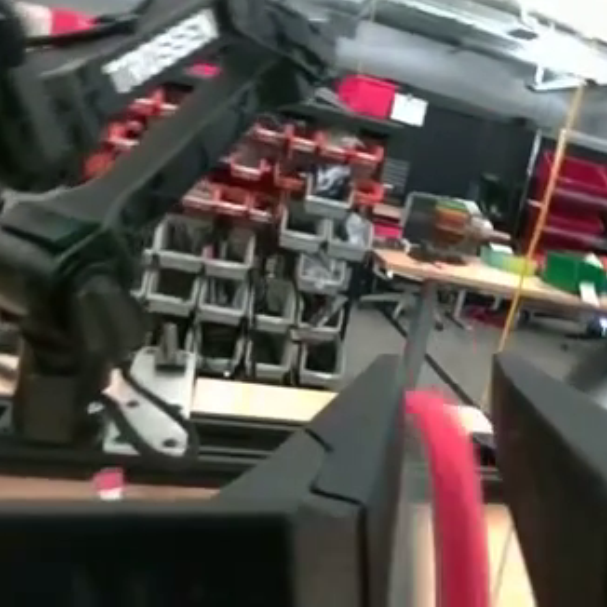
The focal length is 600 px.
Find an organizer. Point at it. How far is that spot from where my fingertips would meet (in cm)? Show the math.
Where the fingertips would meet: pixel (445, 378), depth ≈ 10.9 cm
Organizer: pixel (224, 296), depth ≈ 194.5 cm
Forward = object depth - fingertip depth = 194.5 - 10.9 = 183.6 cm
Right of the fingertips ≈ -53.6 cm
Down from the fingertips ≈ 5.1 cm
Straight-line distance = √(forward² + right² + down²) = √(183.6² + (-53.6)² + 5.1²) = 191.3 cm
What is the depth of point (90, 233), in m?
0.351
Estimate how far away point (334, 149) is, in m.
1.892
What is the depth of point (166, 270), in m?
1.869
